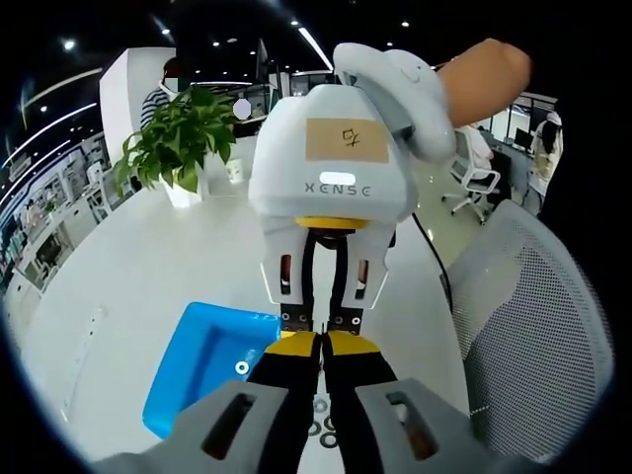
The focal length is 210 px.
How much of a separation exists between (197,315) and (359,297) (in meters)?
0.192

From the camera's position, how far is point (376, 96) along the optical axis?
2.35 inches

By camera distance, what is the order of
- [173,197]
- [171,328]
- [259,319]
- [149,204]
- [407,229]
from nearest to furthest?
[259,319] < [171,328] < [407,229] < [173,197] < [149,204]

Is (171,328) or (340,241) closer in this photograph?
(340,241)

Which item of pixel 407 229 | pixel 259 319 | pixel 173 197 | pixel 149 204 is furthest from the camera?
pixel 149 204

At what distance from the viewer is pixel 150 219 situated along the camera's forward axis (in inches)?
19.03

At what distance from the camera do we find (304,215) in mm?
66

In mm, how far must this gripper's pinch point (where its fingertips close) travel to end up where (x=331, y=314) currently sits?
23

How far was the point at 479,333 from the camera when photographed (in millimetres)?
195

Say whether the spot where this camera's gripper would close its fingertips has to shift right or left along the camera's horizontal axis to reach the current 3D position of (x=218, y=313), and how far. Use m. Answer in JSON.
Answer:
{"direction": "left", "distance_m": 0.117}

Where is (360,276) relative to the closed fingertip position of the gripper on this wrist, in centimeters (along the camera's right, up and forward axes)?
(2.3, 3.3, 1.4)

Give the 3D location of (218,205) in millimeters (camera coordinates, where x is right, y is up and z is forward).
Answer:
(-270, 85, 508)

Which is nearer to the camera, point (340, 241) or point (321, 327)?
point (340, 241)

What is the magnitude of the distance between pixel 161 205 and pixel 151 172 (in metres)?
0.253

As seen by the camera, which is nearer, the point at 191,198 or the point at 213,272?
the point at 213,272

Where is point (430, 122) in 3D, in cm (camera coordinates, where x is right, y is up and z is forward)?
(3.7, 3.9, 5.5)

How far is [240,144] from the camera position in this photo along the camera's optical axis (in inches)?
48.37

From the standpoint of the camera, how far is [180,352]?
0.165 meters

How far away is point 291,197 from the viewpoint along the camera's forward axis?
6.0 cm

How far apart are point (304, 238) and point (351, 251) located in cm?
3.0

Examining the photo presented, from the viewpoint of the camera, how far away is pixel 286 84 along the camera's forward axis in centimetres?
399.1

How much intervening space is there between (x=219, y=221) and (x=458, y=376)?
0.521 meters

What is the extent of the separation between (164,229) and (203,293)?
0.294 metres

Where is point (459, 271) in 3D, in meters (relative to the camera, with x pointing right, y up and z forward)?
(0.211, -0.050, 0.261)

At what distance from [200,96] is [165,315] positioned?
502mm

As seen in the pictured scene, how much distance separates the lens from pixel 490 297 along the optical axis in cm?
20.0

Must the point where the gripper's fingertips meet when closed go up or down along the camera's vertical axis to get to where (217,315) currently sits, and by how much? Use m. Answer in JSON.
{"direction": "down", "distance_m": 0.031}
